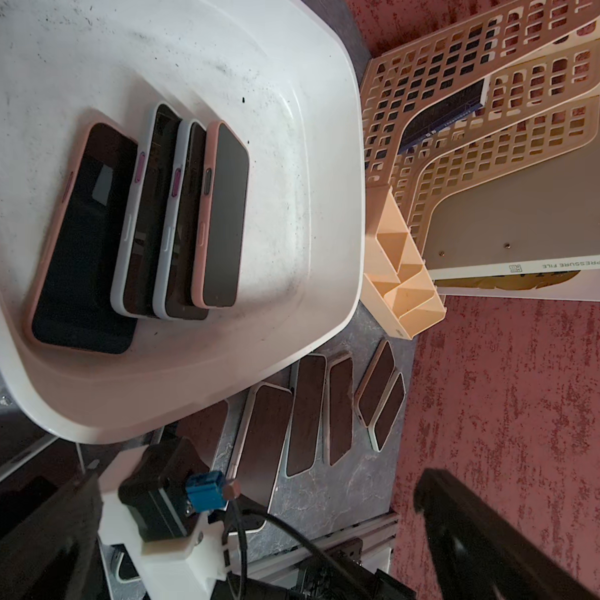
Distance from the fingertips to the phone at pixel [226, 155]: two hundred sixty millimetres.
